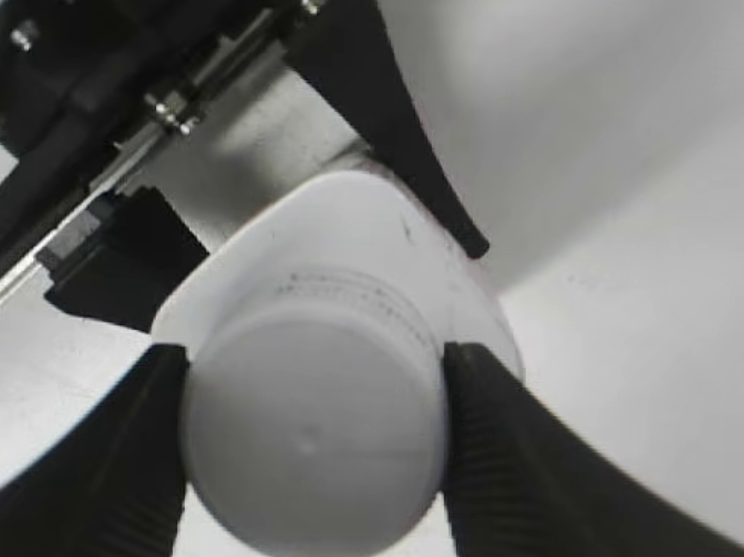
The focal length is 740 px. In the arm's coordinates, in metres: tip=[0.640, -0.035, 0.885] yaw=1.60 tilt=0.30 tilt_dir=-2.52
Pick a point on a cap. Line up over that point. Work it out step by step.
Cap: at (314, 430)
Going straight down, the gripper lands at: (317, 398)
Gap right in the picture ~ 0.003 m
Gap up in the picture ~ 0.005 m (measured parallel to the ground, though from here the point appears below the landing spot)
Picture right, in the arm's axes = (cos(yaw), sin(yaw)) = (cos(1.60), sin(1.60)) = (-0.029, 1.000)
Picture up, in the arm's axes = (-sin(yaw), cos(yaw)) = (-1.000, -0.029)
Move = gap right * picture right + gap up * picture up = 0.003 * (-0.029, 1.000) + 0.005 * (-1.000, -0.029) = (-0.005, 0.003) m
New position = tip + move = (0.640, -0.035) + (-0.005, 0.003) = (0.635, -0.032) m
Length of the move = sqrt((-0.005)**2 + 0.003**2) = 0.006 m
Lined up already (within 0.02 m)? 0.006 < 0.02, so yes
